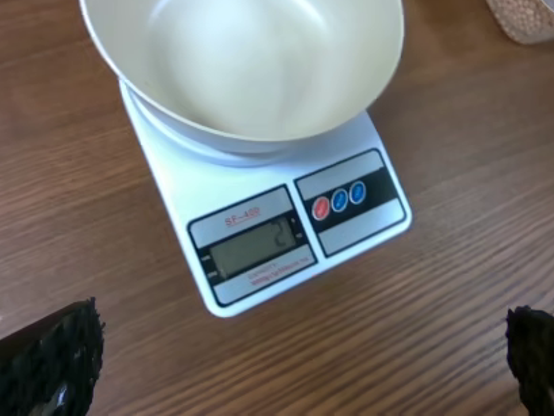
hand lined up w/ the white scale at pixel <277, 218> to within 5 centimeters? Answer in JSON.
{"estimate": false}
